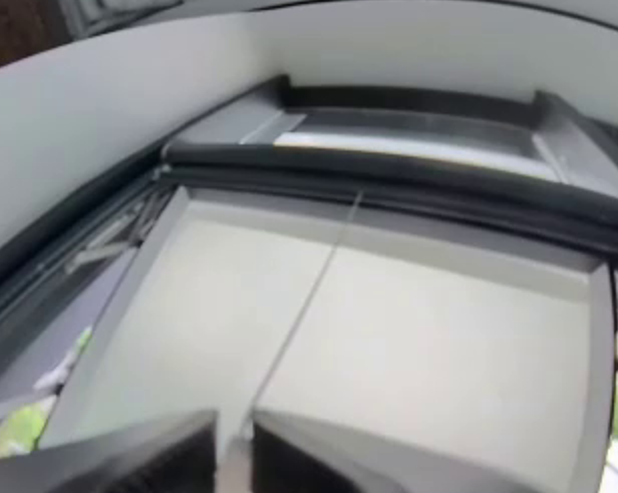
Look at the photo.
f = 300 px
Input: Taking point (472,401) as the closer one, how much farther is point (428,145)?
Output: 56.3 centimetres
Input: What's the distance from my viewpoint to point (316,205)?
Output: 52.8 centimetres
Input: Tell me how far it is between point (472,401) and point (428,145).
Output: 77.7 centimetres
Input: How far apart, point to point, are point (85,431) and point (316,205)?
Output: 58.6 centimetres
